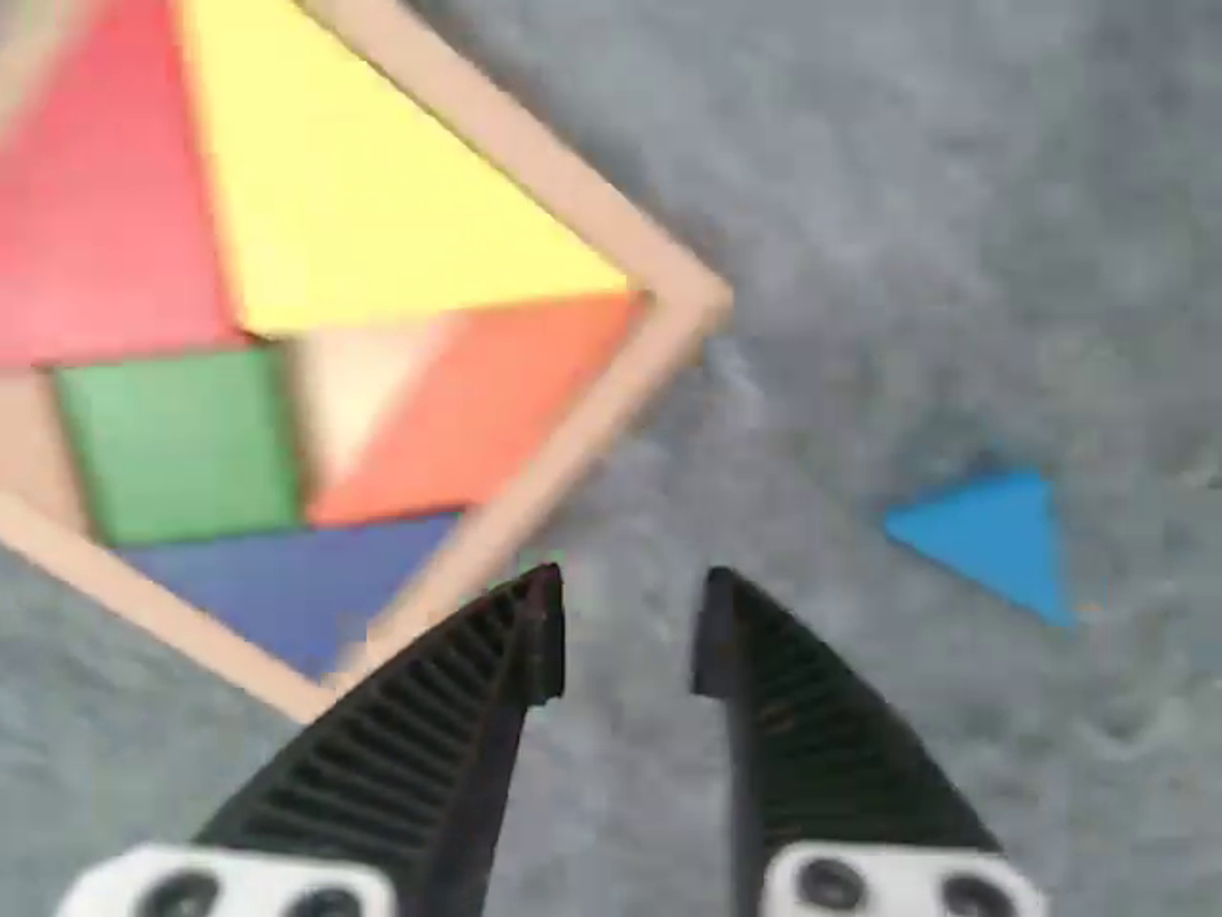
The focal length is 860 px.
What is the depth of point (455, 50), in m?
0.14
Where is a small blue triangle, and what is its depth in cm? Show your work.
Location: (984, 535)
Endpoints: (974, 581), (1032, 471)
Size in the image = sqrt((1032 - 974)^2 + (581 - 471)^2) = 124 px
Actual size ≈ 2.4 cm
Distance from the camera = focal length * actual size / size in the image = 860 * 2.4 / 124 = 16.6 cm
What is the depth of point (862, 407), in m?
0.17
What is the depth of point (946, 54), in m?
0.15
